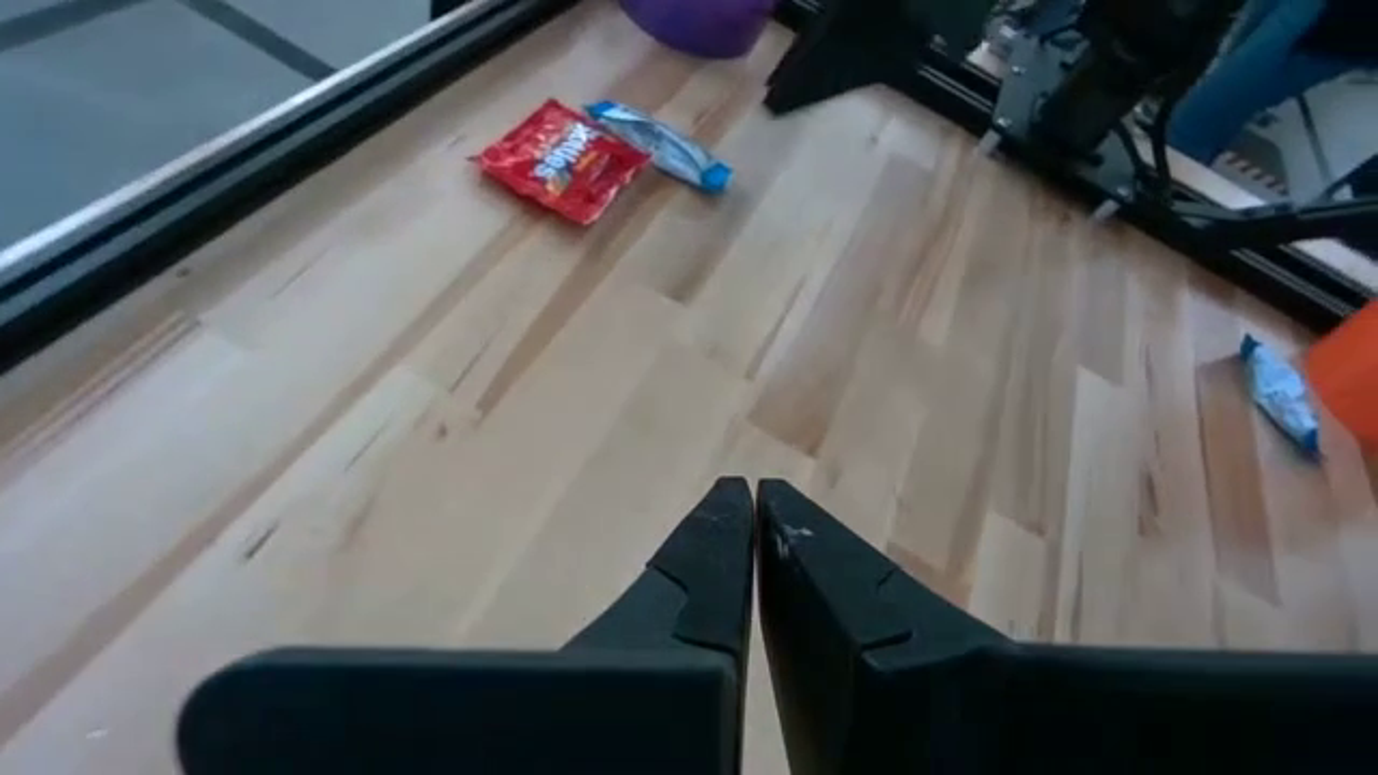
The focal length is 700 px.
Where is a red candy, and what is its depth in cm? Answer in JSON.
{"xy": [567, 164], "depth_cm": 37.4}
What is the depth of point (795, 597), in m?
0.077
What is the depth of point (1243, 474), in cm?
42.6
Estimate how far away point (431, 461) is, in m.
0.270
